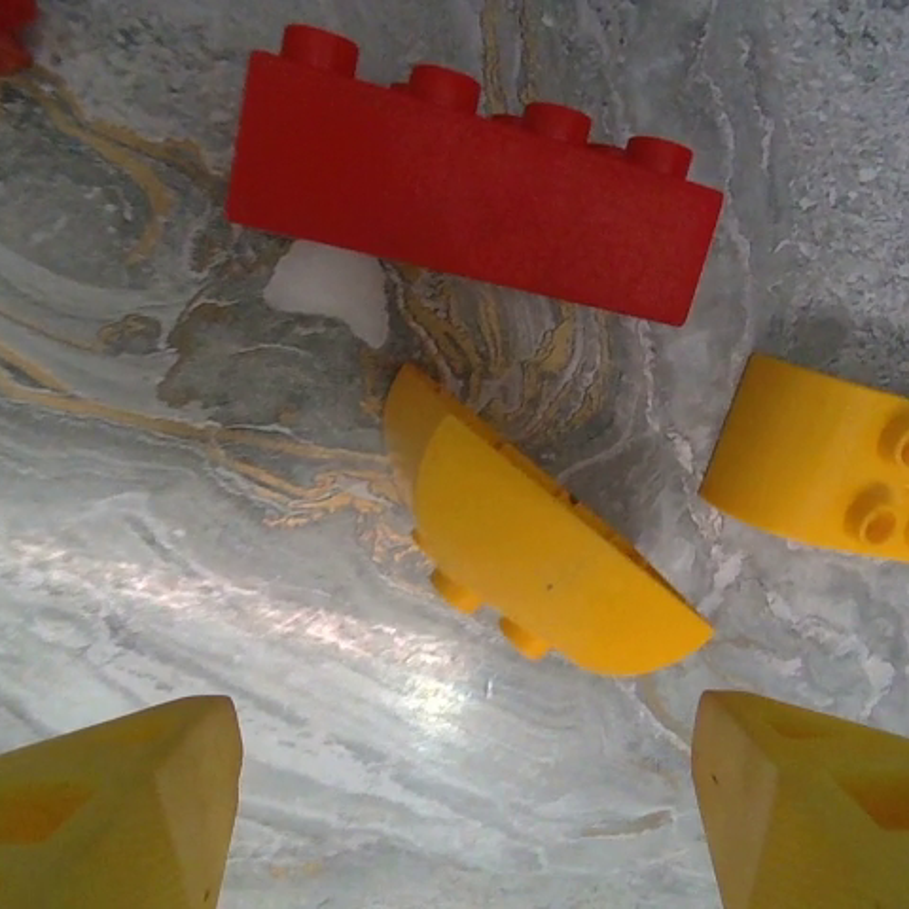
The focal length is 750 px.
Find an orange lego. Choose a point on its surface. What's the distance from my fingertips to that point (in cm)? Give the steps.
Where the fingertips would meet: pixel (462, 735), depth ≈ 9.3 cm
Orange lego: pixel (828, 463), depth ≈ 13.8 cm
Forward = object depth - fingertip depth = 13.8 - 9.3 = 4.5 cm
Right of the fingertips ≈ 6.9 cm
Down from the fingertips ≈ -3.4 cm
Total distance = sqrt(forward^2 + right^2 + down^2) = sqrt(4.5^2 + 6.9^2 + (-3.4)^2) = 8.9 cm
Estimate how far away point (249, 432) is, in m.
0.128
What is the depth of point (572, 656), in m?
0.122
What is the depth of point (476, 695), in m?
0.159
